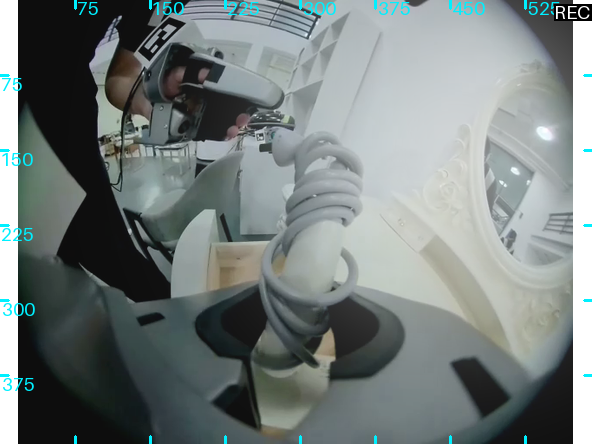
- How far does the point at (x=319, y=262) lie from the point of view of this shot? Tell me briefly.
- Estimated at 8.0 centimeters.
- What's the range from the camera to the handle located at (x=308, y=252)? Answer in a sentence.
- It's about 8.2 centimeters away.
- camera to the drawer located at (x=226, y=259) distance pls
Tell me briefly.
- Roughly 25.0 centimeters from the viewpoint.
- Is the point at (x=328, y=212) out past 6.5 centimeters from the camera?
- Yes
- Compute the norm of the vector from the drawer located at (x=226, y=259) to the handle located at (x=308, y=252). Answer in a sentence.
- My estimate is 24.0 centimeters.
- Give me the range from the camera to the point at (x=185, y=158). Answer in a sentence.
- It's 195.0 centimeters away.
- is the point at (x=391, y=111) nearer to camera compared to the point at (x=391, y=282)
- No
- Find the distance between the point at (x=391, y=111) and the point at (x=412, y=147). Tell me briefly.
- Straight line: 22.8 centimeters.
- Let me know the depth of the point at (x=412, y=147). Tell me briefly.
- About 37.4 centimeters from the camera.
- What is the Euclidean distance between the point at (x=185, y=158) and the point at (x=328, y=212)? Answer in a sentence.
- My estimate is 314.1 centimeters.
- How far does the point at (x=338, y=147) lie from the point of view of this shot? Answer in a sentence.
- Its depth is about 8.8 centimeters.
